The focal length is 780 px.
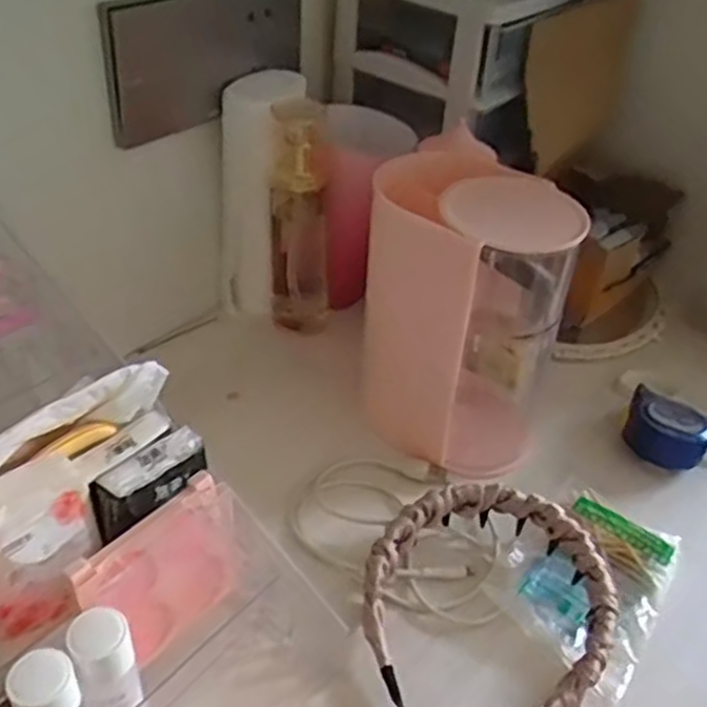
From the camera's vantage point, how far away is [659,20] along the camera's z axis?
0.660 metres

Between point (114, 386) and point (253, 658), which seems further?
point (253, 658)

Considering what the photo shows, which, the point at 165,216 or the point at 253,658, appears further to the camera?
the point at 165,216

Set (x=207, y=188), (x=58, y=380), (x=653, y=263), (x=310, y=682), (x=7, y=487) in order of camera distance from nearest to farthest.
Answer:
(x=7, y=487) < (x=310, y=682) < (x=58, y=380) < (x=207, y=188) < (x=653, y=263)

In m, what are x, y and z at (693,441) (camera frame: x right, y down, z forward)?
(0.233, 0.060, 0.519)

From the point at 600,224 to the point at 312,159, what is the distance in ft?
0.906

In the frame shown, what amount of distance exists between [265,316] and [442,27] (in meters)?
0.261

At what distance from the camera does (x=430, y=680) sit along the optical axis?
401mm

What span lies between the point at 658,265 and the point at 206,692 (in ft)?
1.702

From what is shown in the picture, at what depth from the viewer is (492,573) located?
46.1 cm

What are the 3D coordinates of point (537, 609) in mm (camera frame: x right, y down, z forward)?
(105, 147, 440)

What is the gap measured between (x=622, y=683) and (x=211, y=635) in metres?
0.222

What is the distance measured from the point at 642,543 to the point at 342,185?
0.325 m

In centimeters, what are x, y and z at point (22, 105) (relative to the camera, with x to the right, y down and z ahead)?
(-26.1, -19.6, 63.8)

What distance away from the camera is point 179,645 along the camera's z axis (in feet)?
1.381

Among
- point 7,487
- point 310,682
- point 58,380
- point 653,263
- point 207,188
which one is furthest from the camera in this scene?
point 653,263

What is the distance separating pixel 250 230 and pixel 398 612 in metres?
0.312

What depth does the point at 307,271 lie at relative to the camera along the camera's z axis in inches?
24.60

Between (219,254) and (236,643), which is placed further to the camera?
(219,254)

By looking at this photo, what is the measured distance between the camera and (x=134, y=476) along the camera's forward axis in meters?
0.348

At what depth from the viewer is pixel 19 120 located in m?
0.633

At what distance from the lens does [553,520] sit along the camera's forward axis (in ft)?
1.486

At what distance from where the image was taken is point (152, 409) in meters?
0.386
